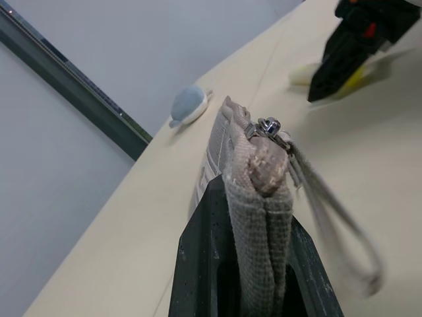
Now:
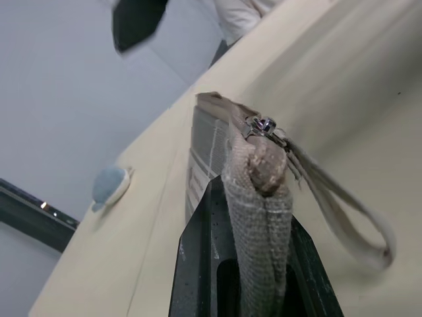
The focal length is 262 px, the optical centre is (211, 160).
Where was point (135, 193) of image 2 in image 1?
[212, 118]
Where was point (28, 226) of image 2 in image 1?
[110, 131]
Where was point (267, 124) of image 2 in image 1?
on the gripper
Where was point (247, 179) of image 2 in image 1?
moved
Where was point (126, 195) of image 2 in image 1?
[203, 118]
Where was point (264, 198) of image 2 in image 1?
on the gripper
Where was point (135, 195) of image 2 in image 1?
[212, 119]
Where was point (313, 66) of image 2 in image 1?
out of view
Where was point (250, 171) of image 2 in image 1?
moved
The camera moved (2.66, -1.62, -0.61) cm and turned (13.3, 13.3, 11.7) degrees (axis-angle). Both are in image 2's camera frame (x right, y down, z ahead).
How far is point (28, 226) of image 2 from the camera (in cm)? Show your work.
Match in image 1: (110, 131)
Lens distortion: small
Corrected for the turn = (110, 131) rotated by (-13.3, -13.3, -11.7) degrees = (32, 223)
Shift in x = 32 - 28 = 4 px, too small to triangulate
Depth: about 83.2 cm
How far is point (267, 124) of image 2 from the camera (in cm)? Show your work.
Match in image 1: it moves with the camera, so can't triangulate
Depth: about 7.7 cm
